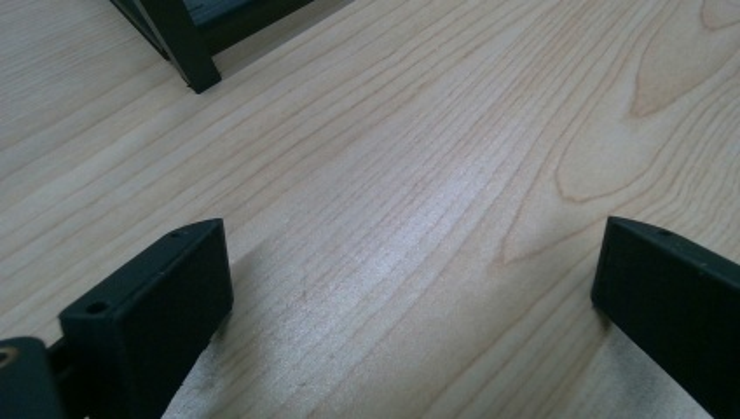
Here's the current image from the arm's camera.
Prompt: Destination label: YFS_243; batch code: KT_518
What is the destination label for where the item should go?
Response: The destination label is YFS_243.

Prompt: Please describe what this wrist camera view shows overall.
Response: The camera looks down at a mostly empty, pale surface with a wood-grain pattern. Dark gripper jaws come in from the lower left and the right edge. Part of a dark frame-like object with a leg or post is visible at the top left.

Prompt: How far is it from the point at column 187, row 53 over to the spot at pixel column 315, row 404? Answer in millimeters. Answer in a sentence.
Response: The estimated distance from the spot at pixel column 315, row 404 to the point at column 187, row 53 is 83 mm.

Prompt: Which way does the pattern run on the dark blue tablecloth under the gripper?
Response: There is no dark blue tablecloth; the surface under the gripper is pale with a wood-grain pattern.

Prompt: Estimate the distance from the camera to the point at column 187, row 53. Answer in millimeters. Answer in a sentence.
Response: The depth at the point at column 187, row 53 is 90 mm.

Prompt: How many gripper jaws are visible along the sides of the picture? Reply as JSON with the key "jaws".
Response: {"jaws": 2}

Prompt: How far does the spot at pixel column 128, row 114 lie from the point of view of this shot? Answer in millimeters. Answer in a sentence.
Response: The distance from the camera to the spot at pixel column 128, row 114 is 97 mm.

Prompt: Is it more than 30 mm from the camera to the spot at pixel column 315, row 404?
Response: yep

